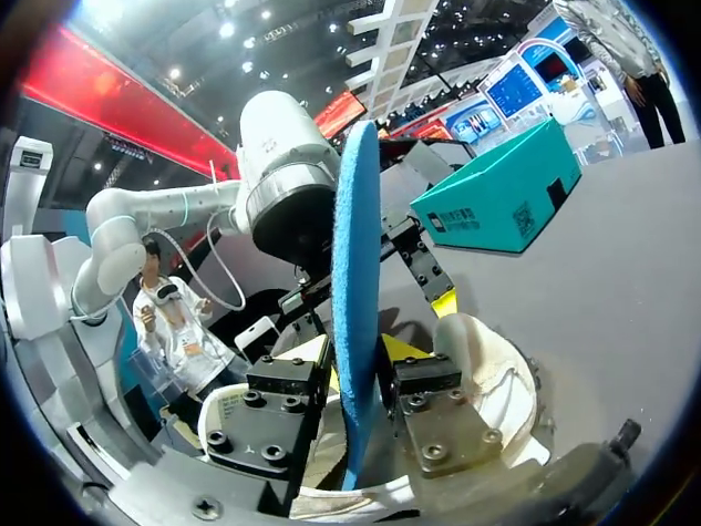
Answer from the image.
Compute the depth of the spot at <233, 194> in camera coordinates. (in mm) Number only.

596

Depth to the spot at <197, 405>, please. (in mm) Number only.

1374

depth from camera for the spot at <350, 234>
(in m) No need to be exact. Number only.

0.07

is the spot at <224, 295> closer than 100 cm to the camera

nope

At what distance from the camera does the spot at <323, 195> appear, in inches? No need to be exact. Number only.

6

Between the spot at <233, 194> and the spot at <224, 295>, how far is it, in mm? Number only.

2268

